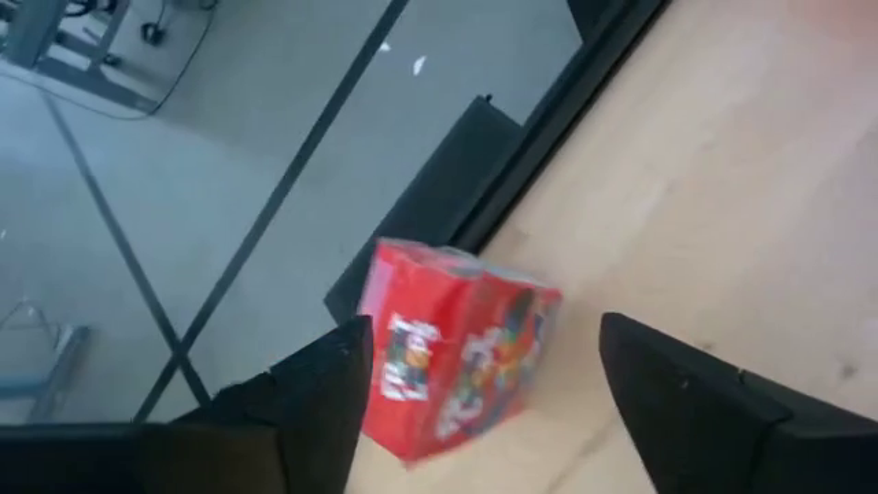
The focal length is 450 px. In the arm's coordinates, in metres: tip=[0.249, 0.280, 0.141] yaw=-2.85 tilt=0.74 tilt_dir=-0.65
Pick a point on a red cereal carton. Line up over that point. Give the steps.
Red cereal carton: pixel (461, 313)
Where the gripper would land: (592, 341)
Error right in the image ≈ -0.018 m
Error up in the image ≈ 0.006 m
Image right, in the arm's axes = (cos(yaw), sin(yaw)) = (cos(-2.85), sin(-2.85)) = (-0.958, -0.287)
Image up, in the arm's axes = (-sin(yaw), cos(yaw)) = (0.287, -0.958)
Move = error right · image right + error up · image up = -0.018 · (-0.958, -0.287) + 0.006 · (0.287, -0.958) = (0.019, -0.001) m
New position = tip + move = (0.249, 0.280) + (0.019, -0.001) = (0.268, 0.279) m
Length of the move = √(0.019² + (-0.001)²) = 0.019 m
Lined up before moving (within 0.02 m)? 0.019 < 0.02, so yes
